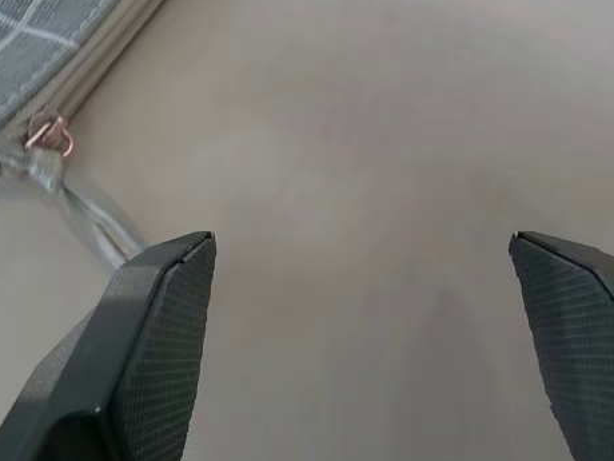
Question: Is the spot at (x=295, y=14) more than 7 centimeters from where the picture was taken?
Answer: Yes

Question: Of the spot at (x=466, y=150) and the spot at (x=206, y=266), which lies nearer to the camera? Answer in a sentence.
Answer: The spot at (x=206, y=266) is nearer the lens.

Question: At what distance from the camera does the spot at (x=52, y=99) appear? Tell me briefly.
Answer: About 13.7 centimeters.

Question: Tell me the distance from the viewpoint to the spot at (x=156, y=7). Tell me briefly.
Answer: Looks like 15.3 centimeters.

